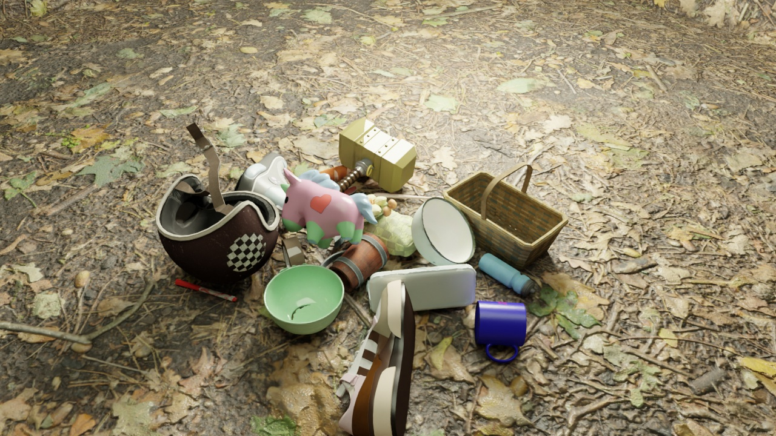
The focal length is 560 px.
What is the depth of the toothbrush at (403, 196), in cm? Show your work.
Opposite edges: (376, 192), (440, 197)
Physical size parallel to the image plane ≈ 15.8 cm
Apparent size = √((440 - 376)² + (197 - 192)²) = 64 px
Depth = focal length · physical size / apparent size = 560 · 15.8 / 64 = 138.2 cm
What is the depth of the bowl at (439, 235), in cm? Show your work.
Opposite edges: (440, 197), (440, 265)
Physical size parallel to the image plane ≈ 14.4 cm
Apparent size = 265 - 197 = 68 px
Depth = focal length · physical size / apparent size = 560 · 14.4 / 68 = 118.6 cm
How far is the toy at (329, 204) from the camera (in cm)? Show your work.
Opposite edges: (283, 171), (376, 221)
Physical size parallel to the image plane ≈ 22.0 cm
Apparent size = √((376 - 283)² + (221 - 171)²) = 106 px
Depth = focal length · physical size / apparent size = 560 · 22.0 / 106 = 116.2 cm
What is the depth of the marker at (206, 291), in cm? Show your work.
Opposite edges: (174, 281), (237, 299)
Physical size parallel to the image plane ≈ 13.2 cm
Apparent size = √((237 - 174)² + (299 - 281)²) = 66 px
Depth = focal length · physical size / apparent size = 560 · 13.2 / 66 = 112.0 cm
